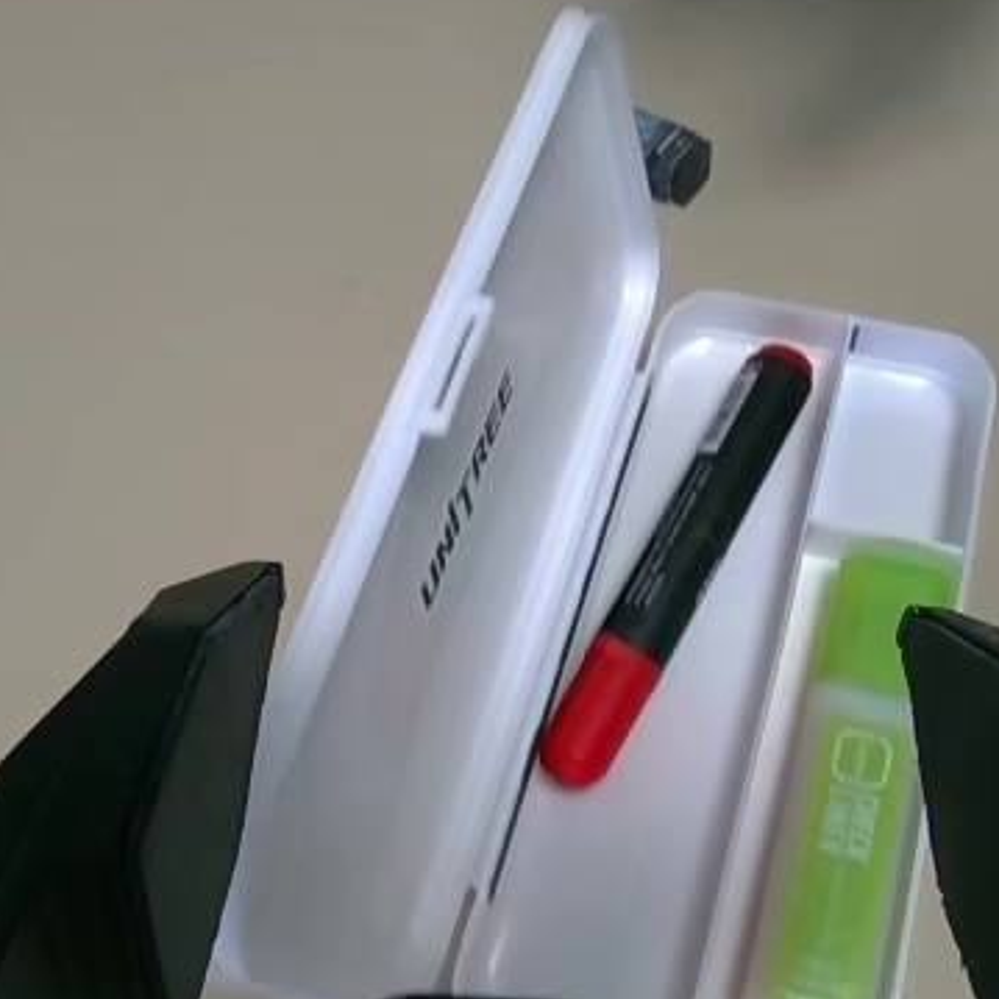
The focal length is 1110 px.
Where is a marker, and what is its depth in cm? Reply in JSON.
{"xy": [699, 524], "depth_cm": 26.0}
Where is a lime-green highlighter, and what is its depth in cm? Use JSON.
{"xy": [841, 858], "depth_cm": 22.4}
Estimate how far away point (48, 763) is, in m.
0.083
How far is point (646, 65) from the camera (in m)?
0.351
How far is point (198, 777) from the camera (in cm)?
9.3
